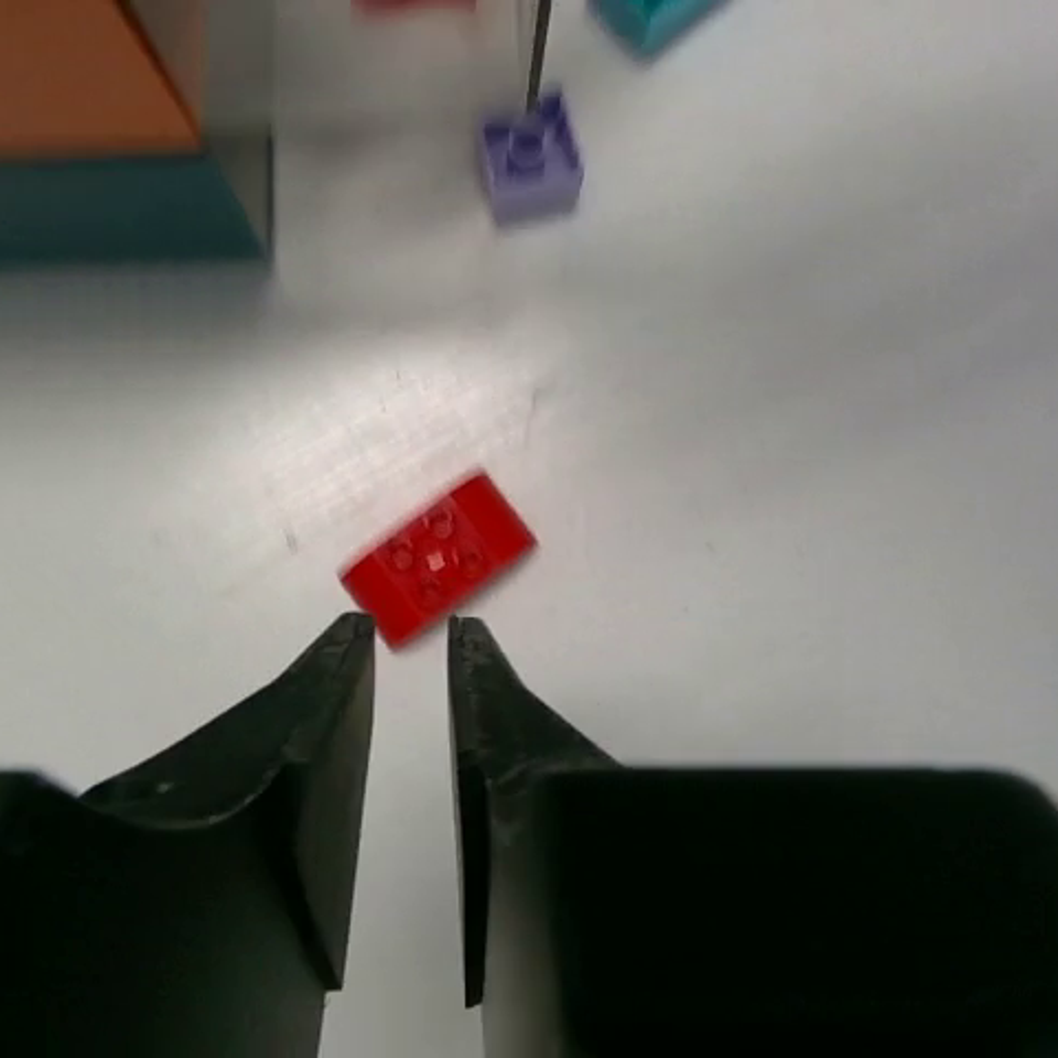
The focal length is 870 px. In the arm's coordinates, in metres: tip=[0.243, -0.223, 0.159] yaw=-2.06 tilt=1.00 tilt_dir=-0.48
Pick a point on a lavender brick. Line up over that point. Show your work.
Lavender brick: at (532, 159)
Spot straight below the gripper: (429, 637)
Error right in the image ≈ 0.034 m
Error up in the image ≈ 0.159 m
Image right, in the arm's axes = (cos(yaw), sin(yaw)) = (cos(-2.06), sin(-2.06)) = (-0.470, -0.883)
Image up, in the arm's axes = (-sin(yaw), cos(yaw)) = (0.883, -0.470)
Move = error right × image right + error up × image up = 0.034 × (-0.470, -0.883) + 0.159 × (0.883, -0.470) = (0.124, -0.105) m
New position = tip + move = (0.243, -0.223) + (0.124, -0.105) = (0.367, -0.328) m
Distance to move = √(0.124² + (-0.105)²) = 0.162 m
Lined up already (within 0.02 m)? 0.162 ≥ 0.02, so no
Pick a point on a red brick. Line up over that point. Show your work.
Red brick: at (439, 556)
Spot straight below the gripper: (429, 637)
Error right in the image ≈ 0.004 m
Error up in the image ≈ 0.026 m
Image right, in the arm's axes = (cos(yaw), sin(yaw)) = (cos(-2.06), sin(-2.06)) = (-0.470, -0.883)
Image up, in the arm's axes = (-sin(yaw), cos(yaw)) = (0.883, -0.470)
Move = error right × image right + error up × image up = 0.004 × (-0.470, -0.883) + 0.026 × (0.883, -0.470) = (0.021, -0.016) m
New position = tip + move = (0.243, -0.223) + (0.021, -0.016) = (0.264, -0.239) m
Distance to move = √(0.021² + (-0.016)²) = 0.026 m
Lined up already (within 0.02 m)? 0.026 ≥ 0.02, so no
